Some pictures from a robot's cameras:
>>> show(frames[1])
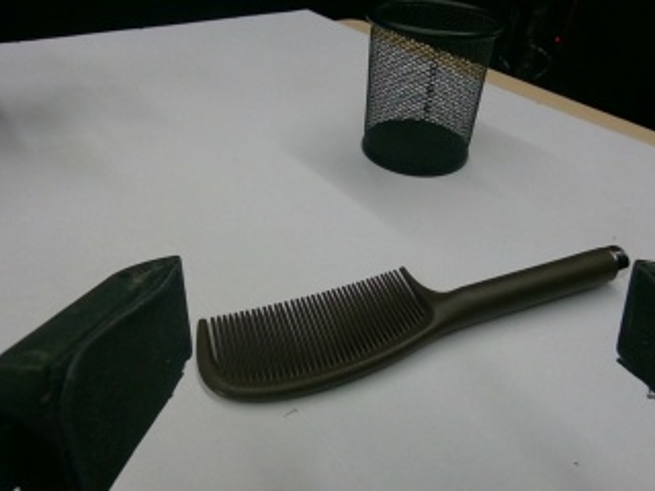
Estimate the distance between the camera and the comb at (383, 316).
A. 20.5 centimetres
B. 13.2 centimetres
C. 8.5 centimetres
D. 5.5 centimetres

A

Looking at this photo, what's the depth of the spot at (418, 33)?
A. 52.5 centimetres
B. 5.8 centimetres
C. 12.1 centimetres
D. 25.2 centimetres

D

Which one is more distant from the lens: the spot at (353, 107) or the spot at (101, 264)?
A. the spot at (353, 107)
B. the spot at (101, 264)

A

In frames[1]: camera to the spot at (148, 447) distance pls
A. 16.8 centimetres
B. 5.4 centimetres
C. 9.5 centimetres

A

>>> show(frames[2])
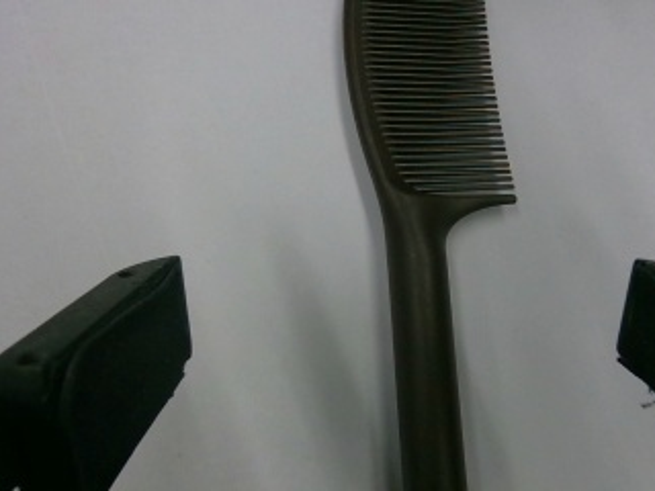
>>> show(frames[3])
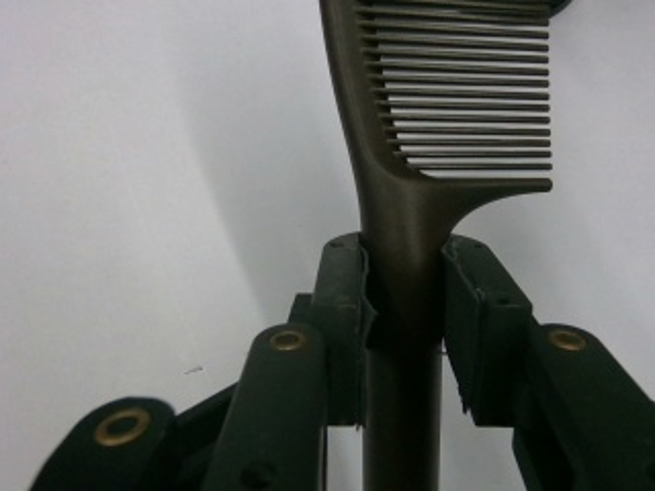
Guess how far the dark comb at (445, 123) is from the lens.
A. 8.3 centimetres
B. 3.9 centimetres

A

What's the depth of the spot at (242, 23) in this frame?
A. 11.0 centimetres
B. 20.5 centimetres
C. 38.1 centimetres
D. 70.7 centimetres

B

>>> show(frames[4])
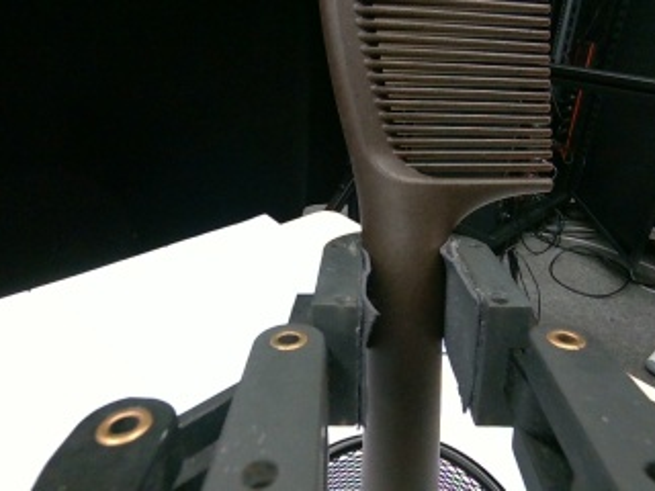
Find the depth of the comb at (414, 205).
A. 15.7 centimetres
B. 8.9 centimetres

B

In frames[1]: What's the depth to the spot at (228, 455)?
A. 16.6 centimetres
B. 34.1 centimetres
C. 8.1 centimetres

A

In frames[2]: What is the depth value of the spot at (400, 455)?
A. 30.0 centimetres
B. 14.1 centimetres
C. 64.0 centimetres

B

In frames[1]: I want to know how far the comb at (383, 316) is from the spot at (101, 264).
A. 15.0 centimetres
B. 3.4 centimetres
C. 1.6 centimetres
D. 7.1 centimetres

A

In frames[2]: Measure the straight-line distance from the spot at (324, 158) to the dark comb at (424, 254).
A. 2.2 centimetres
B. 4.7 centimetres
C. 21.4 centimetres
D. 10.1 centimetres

B

